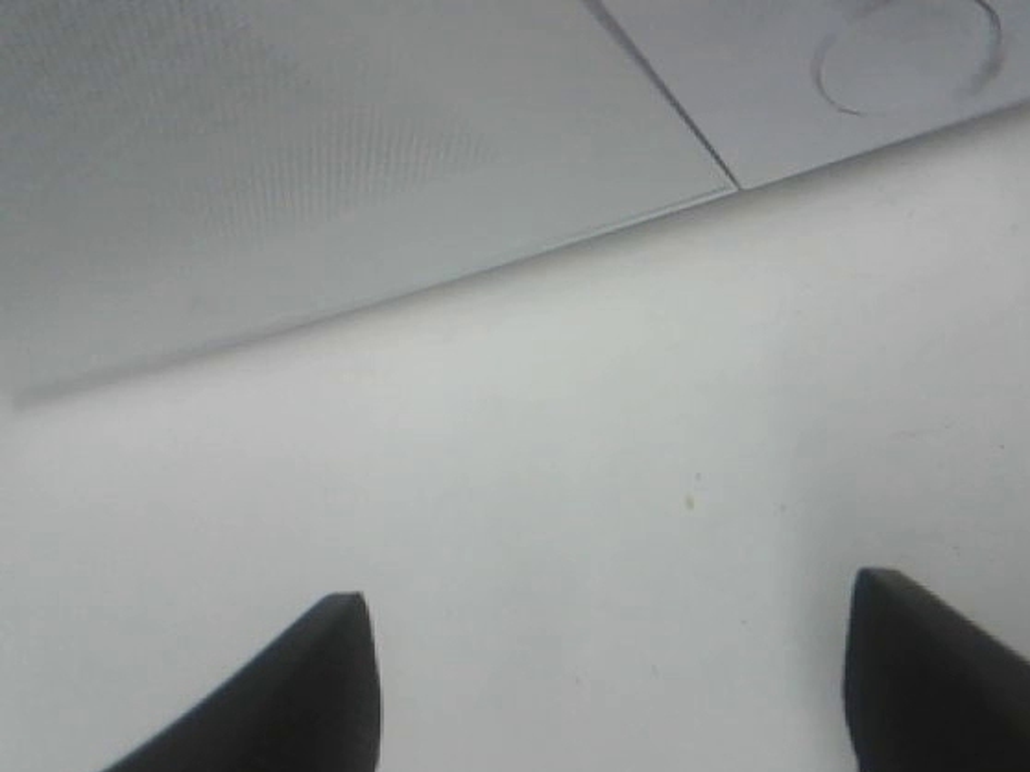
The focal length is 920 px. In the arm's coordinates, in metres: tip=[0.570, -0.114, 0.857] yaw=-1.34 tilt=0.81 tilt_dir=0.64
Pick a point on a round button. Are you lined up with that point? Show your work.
Round button: pixel (909, 54)
Going straight down, the gripper lands at: (754, 694)
Offset right in the image ≈ 0.050 m
Offset up in the image ≈ 0.116 m
Image right, in the arm's axes = (cos(yaw), sin(yaw)) = (cos(-1.34), sin(-1.34)) = (0.229, -0.973)
Image up, in the arm's axes = (-sin(yaw), cos(yaw)) = (0.973, 0.229)
Move = offset right × image right + offset up × image up = 0.050 × (0.229, -0.973) + 0.116 × (0.973, 0.229) = (0.124, -0.022) m
Goal = tip + move = (0.570, -0.114) + (0.124, -0.022) = (0.694, -0.136) m
Distance to move = √(0.124² + (-0.022)²) = 0.126 m
Lined up (within 0.02 m)? 0.126 ≥ 0.02, so no
